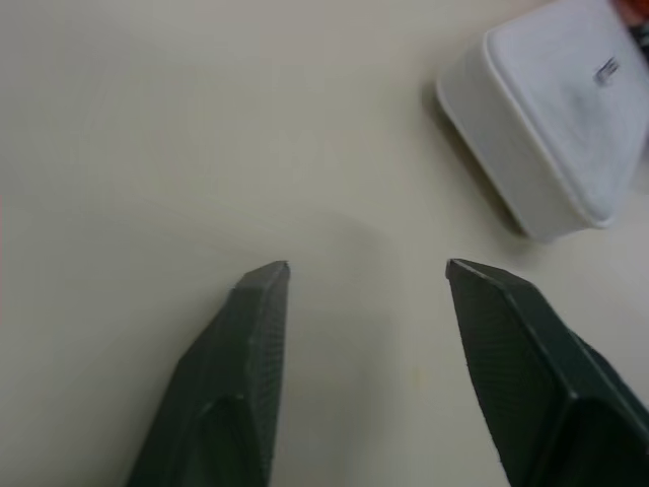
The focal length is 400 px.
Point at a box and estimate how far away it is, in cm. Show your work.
Pixel: (553, 113)
Opposite edges: (504, 23), (621, 198)
Apparent span = √((621 - 504)² + (198 - 23)²) = 211 px
Physical span ≈ 7.7 cm
Distance from the camera = focal length · physical span / apparent span = 400 · 7.7 / 211 = 14.6 cm
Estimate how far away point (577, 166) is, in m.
0.136
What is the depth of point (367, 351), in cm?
10.5
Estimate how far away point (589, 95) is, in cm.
15.5
